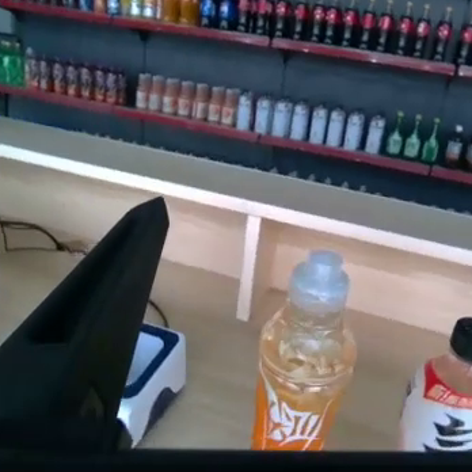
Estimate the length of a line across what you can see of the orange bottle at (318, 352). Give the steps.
Physical span: about 6.4 cm
Edges: (260, 348), (356, 355)
Apparent span = sqrt((356 - 260)^2 + (355 - 348)^2) = 96 px
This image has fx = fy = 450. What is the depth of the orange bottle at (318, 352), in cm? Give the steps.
Depth = focal length * physical span / apparent span = 450 * 6.4 / 96 = 30.0 cm
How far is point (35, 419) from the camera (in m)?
0.062
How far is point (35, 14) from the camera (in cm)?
235.4
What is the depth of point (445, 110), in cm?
201.5
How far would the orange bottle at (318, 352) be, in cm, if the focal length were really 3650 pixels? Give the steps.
Depth = focal length * physical span / apparent span = 3650 * 6.4 / 96 = 243.3 cm
